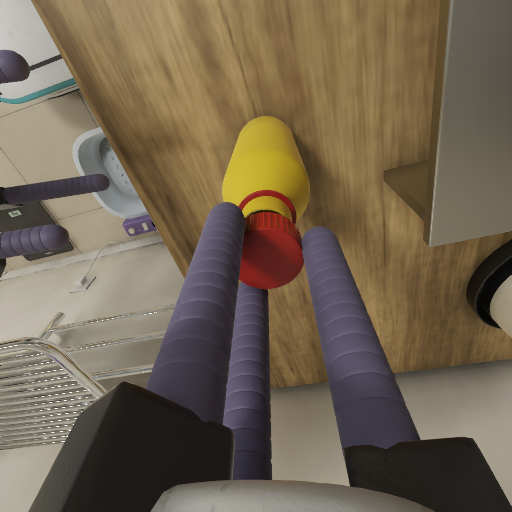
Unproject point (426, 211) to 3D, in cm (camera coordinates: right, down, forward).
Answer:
(12.9, -3.4, 21.0)

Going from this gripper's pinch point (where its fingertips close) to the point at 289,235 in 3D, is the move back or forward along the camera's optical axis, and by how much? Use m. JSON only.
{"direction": "back", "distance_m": 0.019}

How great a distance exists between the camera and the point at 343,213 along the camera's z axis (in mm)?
348

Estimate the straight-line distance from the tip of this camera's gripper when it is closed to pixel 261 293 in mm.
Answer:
24

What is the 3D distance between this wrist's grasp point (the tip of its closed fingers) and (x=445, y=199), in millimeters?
144

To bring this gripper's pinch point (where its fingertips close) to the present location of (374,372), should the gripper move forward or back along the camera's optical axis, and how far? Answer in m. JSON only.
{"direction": "back", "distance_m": 0.073}

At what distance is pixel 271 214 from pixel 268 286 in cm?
3.6

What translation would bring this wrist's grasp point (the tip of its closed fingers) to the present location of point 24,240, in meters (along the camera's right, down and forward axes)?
(-0.153, -0.005, 0.036)

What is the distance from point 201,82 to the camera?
0.892 ft

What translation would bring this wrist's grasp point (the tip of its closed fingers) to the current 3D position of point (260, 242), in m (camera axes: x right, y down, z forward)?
(-0.003, -0.001, -0.017)

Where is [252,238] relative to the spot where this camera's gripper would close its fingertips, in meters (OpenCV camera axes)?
(-0.007, -0.002, -0.018)

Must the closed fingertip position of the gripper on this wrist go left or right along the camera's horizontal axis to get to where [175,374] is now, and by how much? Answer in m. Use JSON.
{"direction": "left", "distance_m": 0.021}

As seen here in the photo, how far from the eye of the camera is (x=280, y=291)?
1.399ft

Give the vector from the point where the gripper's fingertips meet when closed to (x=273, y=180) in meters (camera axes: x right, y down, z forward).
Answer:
(0.005, -0.040, 0.024)

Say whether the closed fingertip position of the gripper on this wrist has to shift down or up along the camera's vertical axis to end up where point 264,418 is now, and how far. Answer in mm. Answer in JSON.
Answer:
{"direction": "down", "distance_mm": 58}

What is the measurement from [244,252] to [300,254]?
0.03 meters

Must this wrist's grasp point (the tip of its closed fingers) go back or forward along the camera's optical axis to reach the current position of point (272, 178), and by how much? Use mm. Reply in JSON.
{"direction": "forward", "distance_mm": 24}

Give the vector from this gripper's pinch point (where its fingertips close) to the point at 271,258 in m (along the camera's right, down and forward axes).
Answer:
(0.002, 0.006, -0.012)

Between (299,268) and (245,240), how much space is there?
30mm

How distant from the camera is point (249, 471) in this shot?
0.08 m
